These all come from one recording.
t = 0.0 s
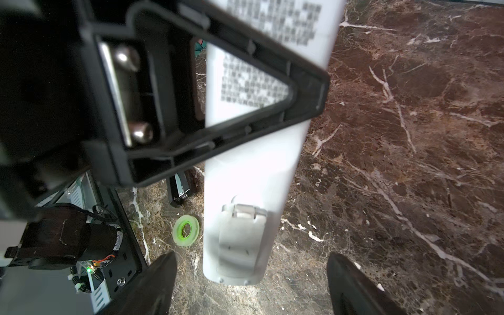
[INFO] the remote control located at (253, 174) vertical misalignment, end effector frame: 0.043 metres up
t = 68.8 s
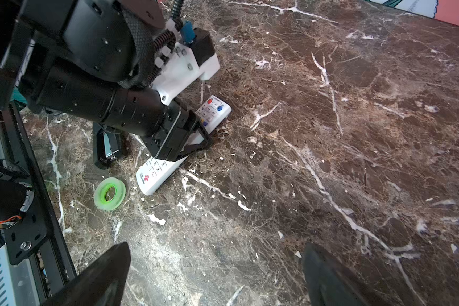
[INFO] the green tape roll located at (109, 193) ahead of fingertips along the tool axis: 0.189 metres
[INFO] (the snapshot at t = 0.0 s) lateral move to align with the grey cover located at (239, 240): 0.005 metres left
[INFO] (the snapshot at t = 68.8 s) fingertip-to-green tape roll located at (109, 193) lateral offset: 0.180 metres left
